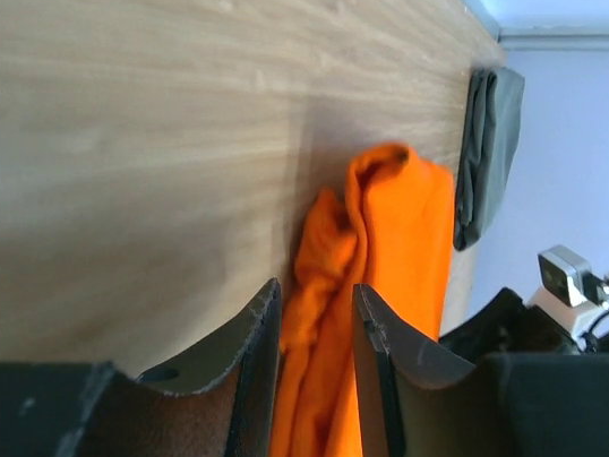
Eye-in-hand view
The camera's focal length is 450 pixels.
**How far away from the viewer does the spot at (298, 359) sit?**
It's roughly 187 millimeters from the lens.

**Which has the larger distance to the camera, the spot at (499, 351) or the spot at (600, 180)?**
The spot at (600, 180) is more distant.

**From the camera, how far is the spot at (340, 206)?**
I'd estimate 196 millimeters.

